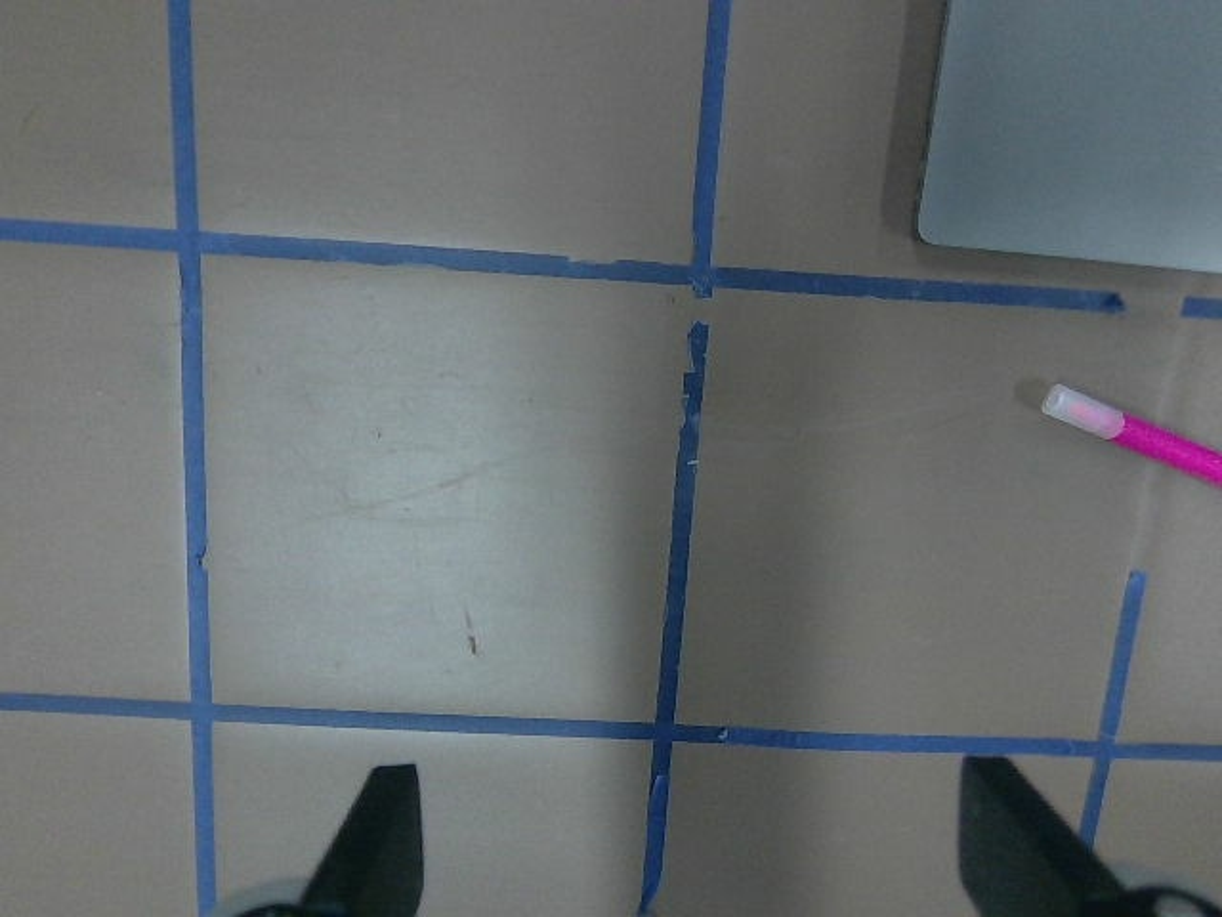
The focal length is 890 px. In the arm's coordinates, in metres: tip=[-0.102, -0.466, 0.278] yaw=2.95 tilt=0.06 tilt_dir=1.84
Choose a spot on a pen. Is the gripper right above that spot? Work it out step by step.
Pen: pixel (1144, 430)
Where the gripper would land: (628, 480)
Offset right in the image ≈ 0.256 m
Offset up in the image ≈ 0.019 m
Image right, in the arm's axes = (cos(yaw), sin(yaw)) = (cos(2.95), sin(2.95)) = (-0.982, 0.190)
Image up, in the arm's axes = (-sin(yaw), cos(yaw)) = (-0.190, -0.982)
Move = offset right × image right + offset up × image up = 0.256 × (-0.982, 0.190) + 0.019 × (-0.190, -0.982) = (-0.255, 0.030) m
Target = tip + move = (-0.102, -0.466) + (-0.255, 0.030) = (-0.357, -0.436) m
Length of the move = √((-0.255)² + 0.030²) = 0.257 m
Lined up (within 0.02 m)? 0.257 ≥ 0.02, so no
